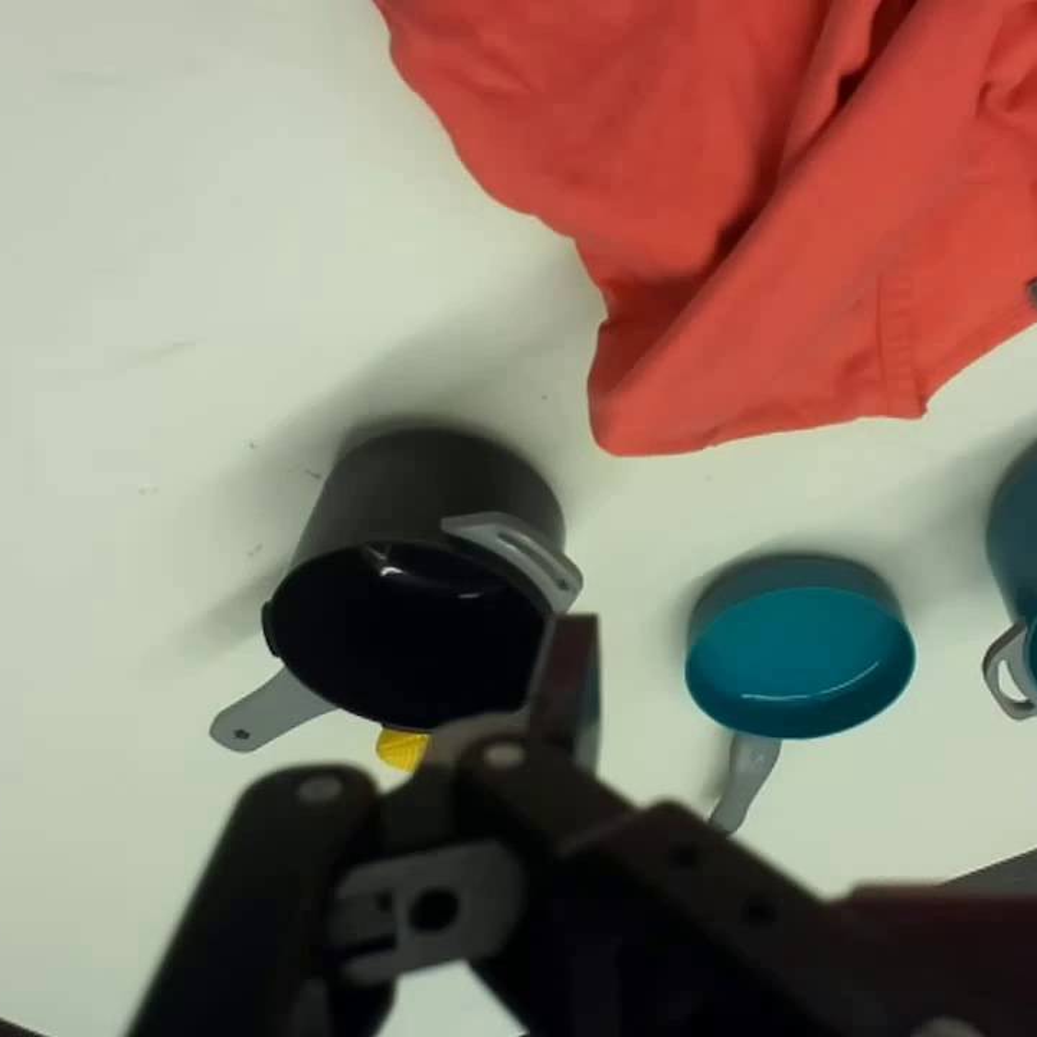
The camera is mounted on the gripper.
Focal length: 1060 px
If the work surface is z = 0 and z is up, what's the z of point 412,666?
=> 2.6 in.
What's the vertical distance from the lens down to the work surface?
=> 15.1 in.
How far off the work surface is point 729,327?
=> 2.0 in.
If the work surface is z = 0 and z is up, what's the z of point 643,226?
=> 2.4 in.
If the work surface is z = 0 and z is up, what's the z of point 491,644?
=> 2.6 in.
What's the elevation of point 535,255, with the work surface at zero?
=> 0.0 in.
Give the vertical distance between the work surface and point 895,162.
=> 1.7 in.
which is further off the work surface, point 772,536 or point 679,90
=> Point 679,90.
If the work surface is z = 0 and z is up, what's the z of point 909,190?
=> 1.6 in.
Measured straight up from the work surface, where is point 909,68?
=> 1.8 in.
